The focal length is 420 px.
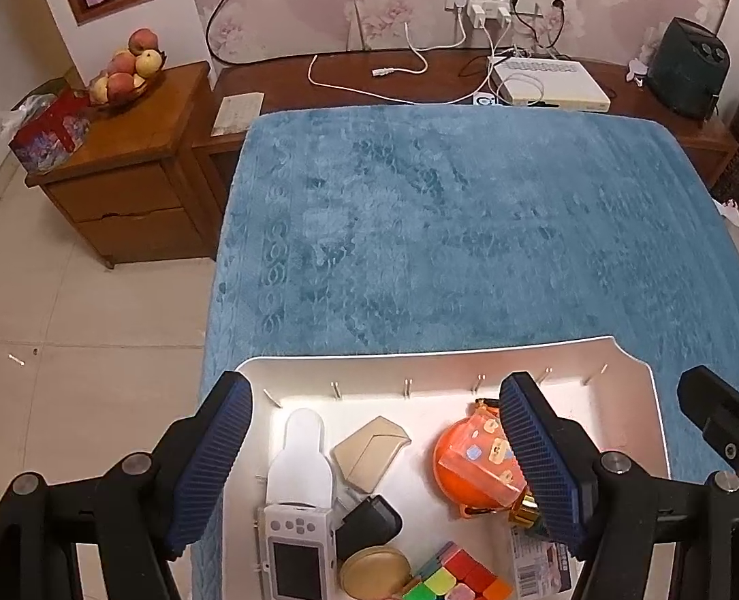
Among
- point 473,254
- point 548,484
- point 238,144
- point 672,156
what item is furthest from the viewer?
point 238,144

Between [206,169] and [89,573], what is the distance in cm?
117.5

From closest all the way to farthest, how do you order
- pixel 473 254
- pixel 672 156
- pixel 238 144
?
1. pixel 473 254
2. pixel 672 156
3. pixel 238 144

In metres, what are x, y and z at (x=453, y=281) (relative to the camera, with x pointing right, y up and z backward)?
(0.082, 0.018, -0.404)

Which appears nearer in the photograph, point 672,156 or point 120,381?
point 672,156

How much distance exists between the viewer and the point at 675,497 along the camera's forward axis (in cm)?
6.4

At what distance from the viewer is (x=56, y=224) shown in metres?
1.33

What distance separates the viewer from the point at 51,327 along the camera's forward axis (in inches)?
44.29

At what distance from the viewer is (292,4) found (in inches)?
38.29

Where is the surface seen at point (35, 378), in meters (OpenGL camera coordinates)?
(-1.098, -0.281, -1.037)

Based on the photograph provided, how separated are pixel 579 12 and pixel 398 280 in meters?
1.23

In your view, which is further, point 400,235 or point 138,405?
point 138,405

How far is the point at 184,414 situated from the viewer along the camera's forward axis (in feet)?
3.28

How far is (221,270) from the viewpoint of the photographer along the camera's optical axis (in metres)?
0.42

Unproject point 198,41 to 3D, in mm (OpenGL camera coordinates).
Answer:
(-498, 733, -964)

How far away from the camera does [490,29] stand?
104.3 centimetres

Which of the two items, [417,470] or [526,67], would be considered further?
[526,67]

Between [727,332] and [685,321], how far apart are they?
0.07 m

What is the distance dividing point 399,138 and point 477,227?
164 millimetres

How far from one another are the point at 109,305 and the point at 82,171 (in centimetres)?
49.1

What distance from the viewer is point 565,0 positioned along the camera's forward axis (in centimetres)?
94.0

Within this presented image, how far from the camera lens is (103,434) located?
966 mm

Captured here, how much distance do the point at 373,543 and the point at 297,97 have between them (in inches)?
42.07
